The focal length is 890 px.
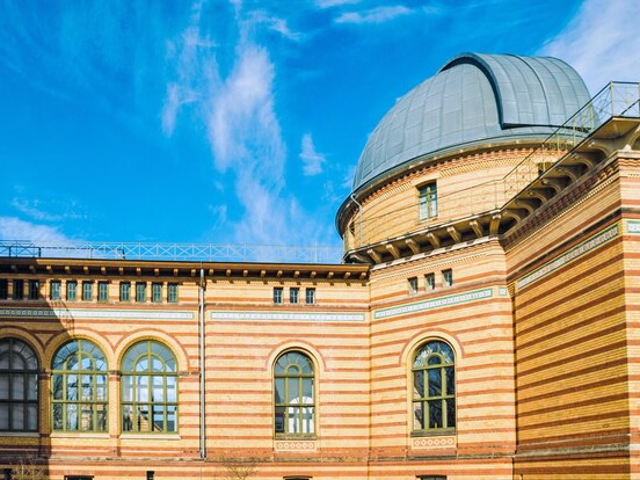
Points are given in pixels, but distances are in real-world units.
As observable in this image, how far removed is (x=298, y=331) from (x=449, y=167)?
9970mm

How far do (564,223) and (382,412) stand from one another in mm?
12909

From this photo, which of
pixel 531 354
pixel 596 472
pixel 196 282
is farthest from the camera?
pixel 196 282

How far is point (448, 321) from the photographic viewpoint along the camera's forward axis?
37.2 m

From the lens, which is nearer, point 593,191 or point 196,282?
point 593,191

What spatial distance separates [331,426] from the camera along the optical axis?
130 feet

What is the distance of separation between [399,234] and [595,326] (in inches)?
539

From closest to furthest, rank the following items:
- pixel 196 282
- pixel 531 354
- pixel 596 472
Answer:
pixel 596 472 < pixel 531 354 < pixel 196 282

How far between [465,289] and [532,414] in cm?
600

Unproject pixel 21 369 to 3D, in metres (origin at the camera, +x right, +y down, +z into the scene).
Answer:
(-12.95, 5.61, 38.56)

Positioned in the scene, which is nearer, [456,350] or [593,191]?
[593,191]

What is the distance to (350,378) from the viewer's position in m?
40.2

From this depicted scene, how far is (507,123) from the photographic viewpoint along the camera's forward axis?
39.0m

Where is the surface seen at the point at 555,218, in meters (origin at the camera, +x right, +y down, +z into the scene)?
(8.34, -0.76, 31.49)

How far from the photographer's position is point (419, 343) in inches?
1506

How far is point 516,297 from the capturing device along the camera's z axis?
35177 millimetres

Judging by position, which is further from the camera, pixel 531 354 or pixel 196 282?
pixel 196 282

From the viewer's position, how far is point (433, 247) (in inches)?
1509

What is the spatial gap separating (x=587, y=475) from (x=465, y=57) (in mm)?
23067

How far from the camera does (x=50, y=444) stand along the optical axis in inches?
1497

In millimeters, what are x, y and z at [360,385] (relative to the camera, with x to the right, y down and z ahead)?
(1805, 6566, 40161)

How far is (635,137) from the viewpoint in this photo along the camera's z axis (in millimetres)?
26931

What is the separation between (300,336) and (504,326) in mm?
9570
